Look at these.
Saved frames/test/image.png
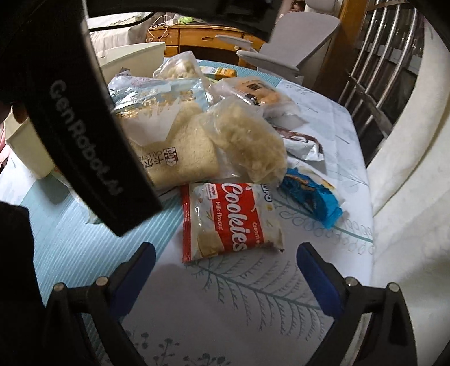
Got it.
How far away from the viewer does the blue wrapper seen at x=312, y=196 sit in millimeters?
155 mm

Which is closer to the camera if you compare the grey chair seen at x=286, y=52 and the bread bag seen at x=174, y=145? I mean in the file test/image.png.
the bread bag

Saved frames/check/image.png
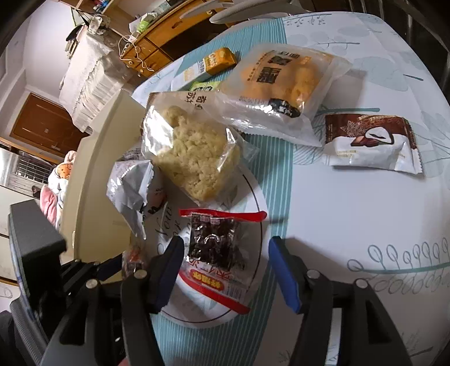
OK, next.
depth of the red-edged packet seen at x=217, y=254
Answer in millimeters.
126 mm

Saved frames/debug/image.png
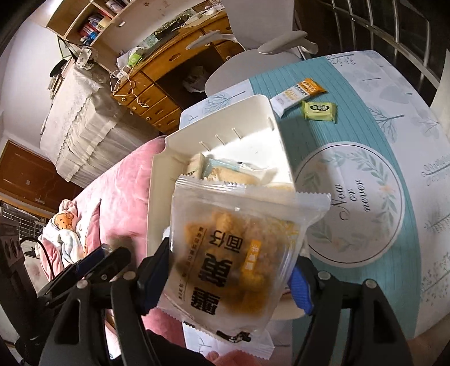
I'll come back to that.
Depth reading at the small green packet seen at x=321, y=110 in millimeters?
277 mm

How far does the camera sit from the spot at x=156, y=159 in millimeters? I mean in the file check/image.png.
148 mm

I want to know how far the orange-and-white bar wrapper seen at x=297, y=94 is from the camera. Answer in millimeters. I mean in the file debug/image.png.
314 mm

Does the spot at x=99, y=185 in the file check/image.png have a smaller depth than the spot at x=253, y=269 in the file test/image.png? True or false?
false

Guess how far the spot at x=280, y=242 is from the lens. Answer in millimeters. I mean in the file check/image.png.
102 mm

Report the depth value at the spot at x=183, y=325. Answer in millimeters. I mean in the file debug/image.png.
272 mm

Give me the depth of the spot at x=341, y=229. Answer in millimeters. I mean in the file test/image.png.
155 mm

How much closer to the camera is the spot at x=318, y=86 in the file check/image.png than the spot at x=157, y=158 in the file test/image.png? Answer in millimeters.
41 mm

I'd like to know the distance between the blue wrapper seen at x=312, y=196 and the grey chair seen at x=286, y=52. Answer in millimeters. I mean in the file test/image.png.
804 mm

